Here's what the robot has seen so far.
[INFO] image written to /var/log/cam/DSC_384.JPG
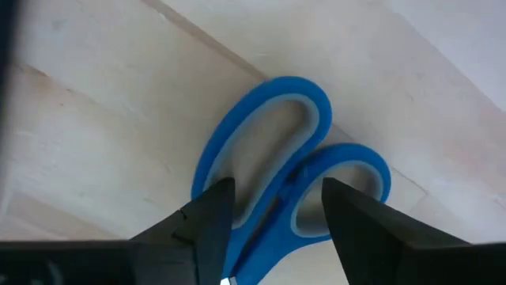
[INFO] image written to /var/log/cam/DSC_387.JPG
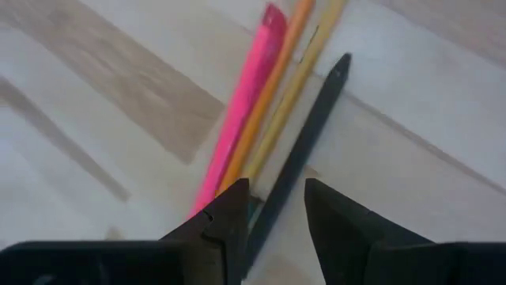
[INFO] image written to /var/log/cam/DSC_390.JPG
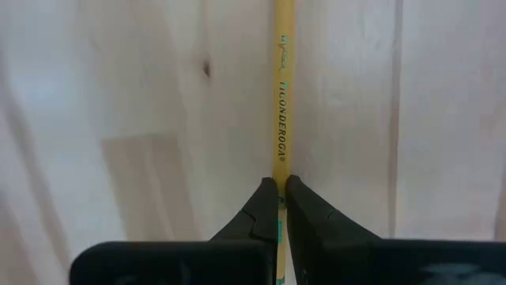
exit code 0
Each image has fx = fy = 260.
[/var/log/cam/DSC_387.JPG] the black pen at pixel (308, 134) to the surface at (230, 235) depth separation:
0.077 m
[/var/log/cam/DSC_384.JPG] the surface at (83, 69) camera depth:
0.089 m
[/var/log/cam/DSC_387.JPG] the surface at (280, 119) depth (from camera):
0.144 m
